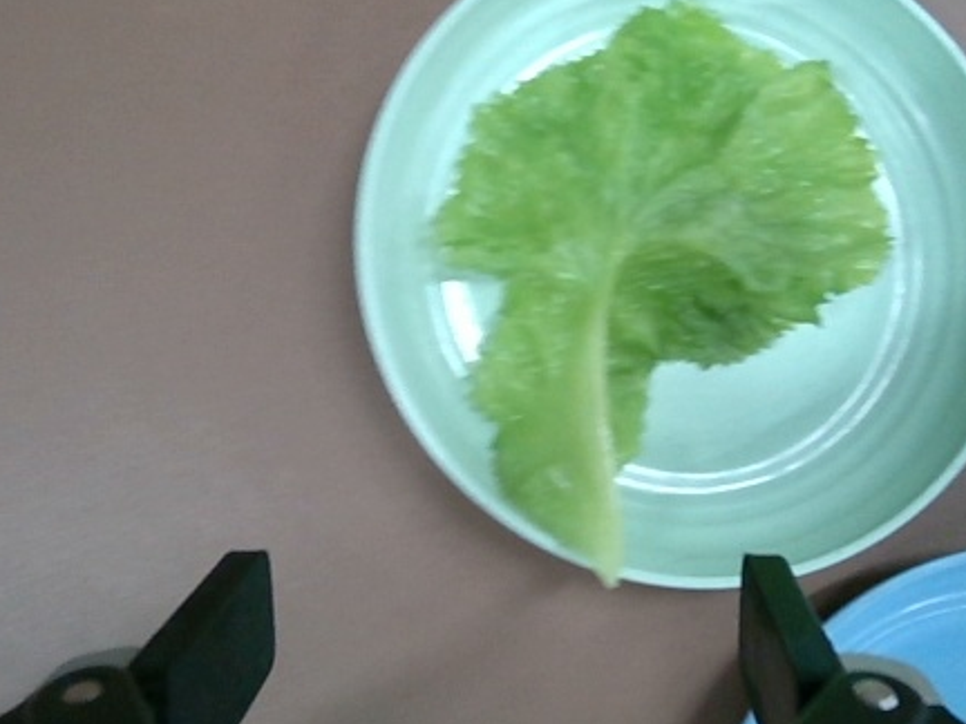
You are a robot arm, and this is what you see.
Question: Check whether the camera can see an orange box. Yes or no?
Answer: no

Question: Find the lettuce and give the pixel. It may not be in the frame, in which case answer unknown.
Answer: (651, 215)

